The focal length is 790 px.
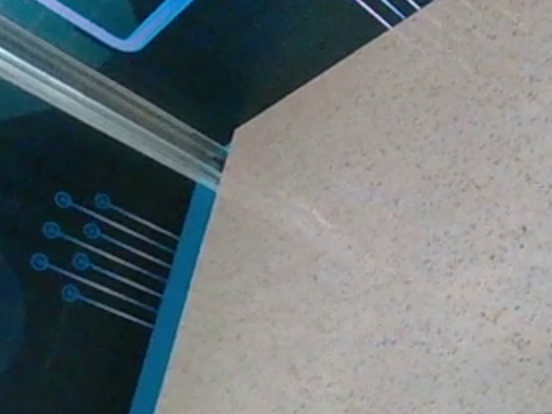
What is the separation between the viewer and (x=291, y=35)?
76.6 centimetres

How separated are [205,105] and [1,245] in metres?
0.258

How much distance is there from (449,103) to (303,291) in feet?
0.619

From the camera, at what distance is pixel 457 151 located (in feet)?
1.802

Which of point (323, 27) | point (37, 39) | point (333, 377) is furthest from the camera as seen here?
point (37, 39)

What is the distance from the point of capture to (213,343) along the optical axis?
72.4cm

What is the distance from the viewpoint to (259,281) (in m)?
0.704

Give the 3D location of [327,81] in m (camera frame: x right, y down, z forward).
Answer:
(0.051, -0.123, 0.779)

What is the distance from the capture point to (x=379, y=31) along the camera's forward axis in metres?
0.729

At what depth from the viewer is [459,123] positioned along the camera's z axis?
1.852 feet

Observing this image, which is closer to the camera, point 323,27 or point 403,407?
point 403,407

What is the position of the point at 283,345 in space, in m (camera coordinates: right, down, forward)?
(0.006, 0.110, 0.621)

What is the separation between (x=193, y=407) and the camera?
696mm

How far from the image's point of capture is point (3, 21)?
849mm

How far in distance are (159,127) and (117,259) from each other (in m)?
0.157

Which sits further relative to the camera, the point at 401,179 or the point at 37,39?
the point at 37,39

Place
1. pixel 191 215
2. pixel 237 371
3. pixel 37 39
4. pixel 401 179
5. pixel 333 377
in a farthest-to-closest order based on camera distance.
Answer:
pixel 191 215
pixel 37 39
pixel 237 371
pixel 401 179
pixel 333 377

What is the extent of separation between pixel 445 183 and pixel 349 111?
0.619 feet

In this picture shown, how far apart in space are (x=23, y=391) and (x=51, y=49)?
0.354 metres

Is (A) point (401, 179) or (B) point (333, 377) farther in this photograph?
(A) point (401, 179)

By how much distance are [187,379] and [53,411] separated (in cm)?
14.7

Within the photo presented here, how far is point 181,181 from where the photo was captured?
953 millimetres

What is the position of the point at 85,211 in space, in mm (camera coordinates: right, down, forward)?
(-200, 6, 869)
